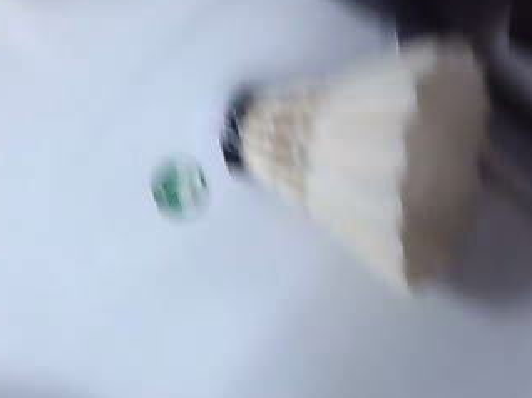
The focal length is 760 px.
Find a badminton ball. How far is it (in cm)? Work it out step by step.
Position in the image: (373, 149)
Edge pixels: (340, 76), (407, 288)
Size in pixels = √((407 - 340)² + (288 - 76)²) = 222 px
Real size ≈ 5.9 cm
Depth = focal length · real size / size in pixels = 760 · 5.9 / 222 = 20.2 cm
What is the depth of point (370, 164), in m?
0.189
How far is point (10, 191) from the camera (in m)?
0.264
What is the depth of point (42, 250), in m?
0.254
